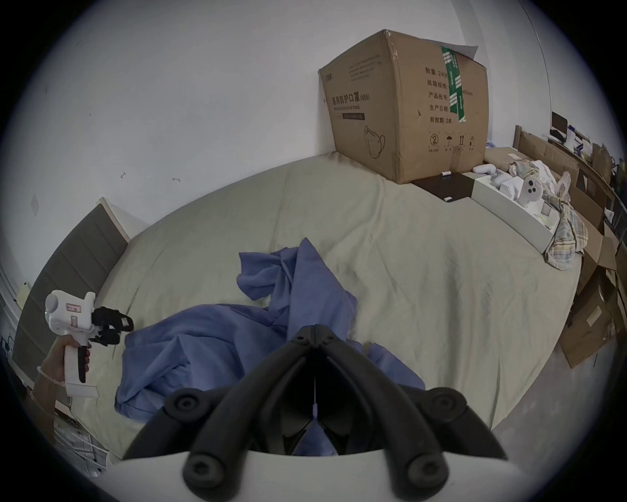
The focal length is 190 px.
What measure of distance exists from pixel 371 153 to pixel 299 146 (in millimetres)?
470

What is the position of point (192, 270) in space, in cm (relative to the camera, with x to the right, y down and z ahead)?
(-31.4, 5.0, 41.5)

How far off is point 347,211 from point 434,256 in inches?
9.36

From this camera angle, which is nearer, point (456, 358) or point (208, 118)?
point (456, 358)

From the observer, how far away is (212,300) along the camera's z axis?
0.328m

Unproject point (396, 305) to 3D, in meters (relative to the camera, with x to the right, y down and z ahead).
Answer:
(0.124, 0.080, 0.251)

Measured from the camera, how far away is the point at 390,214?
1.361 feet

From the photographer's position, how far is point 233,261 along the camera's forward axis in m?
0.402

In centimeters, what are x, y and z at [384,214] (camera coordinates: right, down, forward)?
(17.1, -8.8, 41.9)

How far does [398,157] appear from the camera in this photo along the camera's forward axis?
484 mm

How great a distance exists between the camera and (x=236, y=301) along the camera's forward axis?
12.46 inches

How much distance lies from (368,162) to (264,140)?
56.8 cm

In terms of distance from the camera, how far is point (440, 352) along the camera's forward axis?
18.3 centimetres

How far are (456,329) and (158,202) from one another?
1.377 meters

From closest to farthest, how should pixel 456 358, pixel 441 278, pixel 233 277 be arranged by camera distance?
1. pixel 456 358
2. pixel 441 278
3. pixel 233 277

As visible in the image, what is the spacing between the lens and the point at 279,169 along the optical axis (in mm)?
891

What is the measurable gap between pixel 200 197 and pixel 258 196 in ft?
1.771

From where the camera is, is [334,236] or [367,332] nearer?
[367,332]

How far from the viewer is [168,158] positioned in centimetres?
72.7

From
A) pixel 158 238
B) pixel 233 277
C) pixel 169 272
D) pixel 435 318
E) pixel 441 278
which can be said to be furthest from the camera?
pixel 158 238

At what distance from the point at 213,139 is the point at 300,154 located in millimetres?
492

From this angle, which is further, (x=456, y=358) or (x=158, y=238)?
(x=158, y=238)

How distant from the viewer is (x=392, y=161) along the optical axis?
0.524 meters
